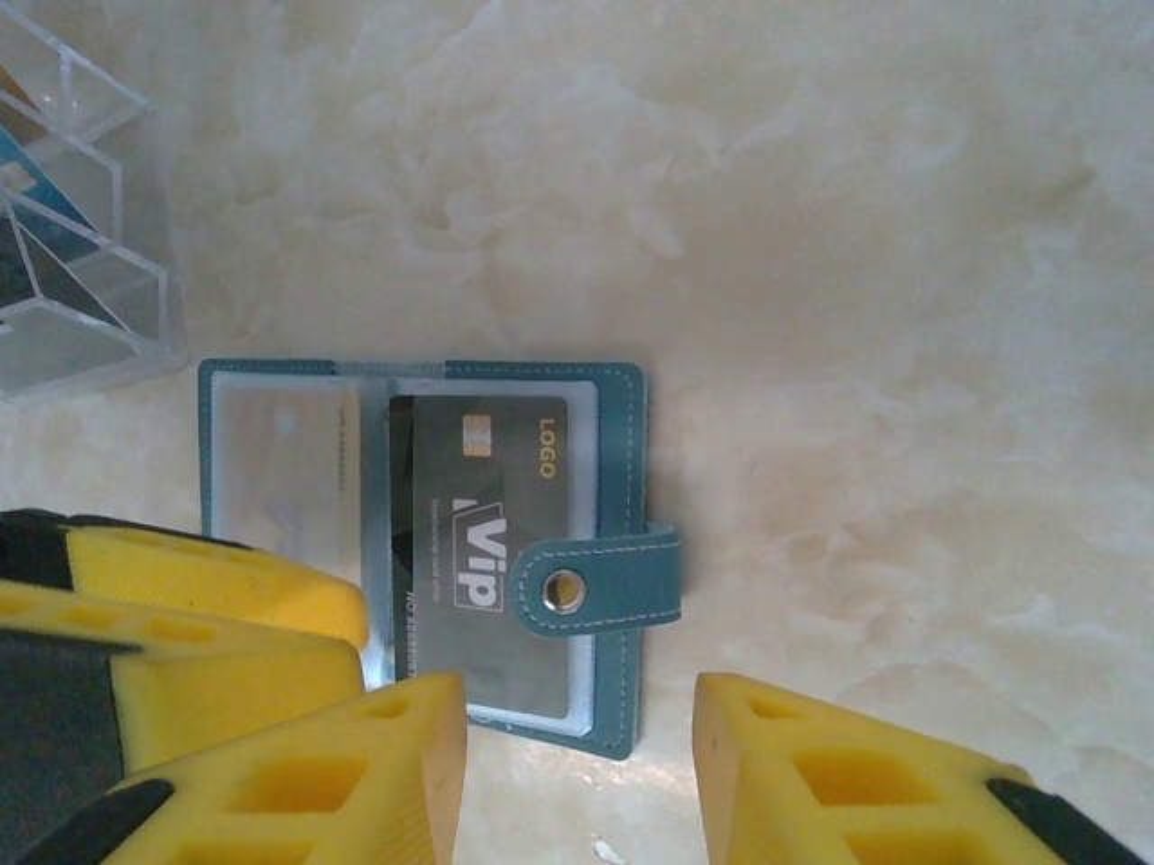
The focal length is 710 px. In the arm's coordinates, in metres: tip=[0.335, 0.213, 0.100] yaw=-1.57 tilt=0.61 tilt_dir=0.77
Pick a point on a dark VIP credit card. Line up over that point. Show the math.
Dark VIP credit card: at (473, 525)
Where the gripper would land: (739, 574)
Error right in the image ≈ -0.069 m
Error up in the image ≈ 0.010 m
Image right, in the arm's axes = (cos(yaw), sin(yaw)) = (cos(-1.57), sin(-1.57)) = (0.001, -1.000)
Image up, in the arm's axes = (-sin(yaw), cos(yaw)) = (1.000, 0.001)
Move = error right × image right + error up × image up = -0.069 × (0.001, -1.000) + 0.010 × (1.000, 0.001) = (0.010, 0.069) m
New position = tip + move = (0.335, 0.213) + (0.010, 0.069) = (0.345, 0.282) m
Length of the move = √(0.010² + 0.069²) = 0.070 m
Lined up to begin with (within 0.02 m)? 0.070 ≥ 0.02, so no
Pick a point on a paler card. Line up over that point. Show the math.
Paler card: at (280, 471)
Where the gripper would land: (739, 574)
Error right in the image ≈ -0.140 m
Error up in the image ≈ 0.023 m
Image right, in the arm's axes = (cos(yaw), sin(yaw)) = (cos(-1.57), sin(-1.57)) = (0.001, -1.000)
Image up, in the arm's axes = (-sin(yaw), cos(yaw)) = (1.000, 0.001)
Move = error right × image right + error up × image up = -0.140 × (0.001, -1.000) + 0.023 × (1.000, 0.001) = (0.023, 0.140) m
New position = tip + move = (0.335, 0.213) + (0.023, 0.140) = (0.358, 0.353) m
Length of the move = √(0.023² + 0.140²) = 0.142 m
Lined up to begin with (within 0.02 m)? 0.142 ≥ 0.02, so no
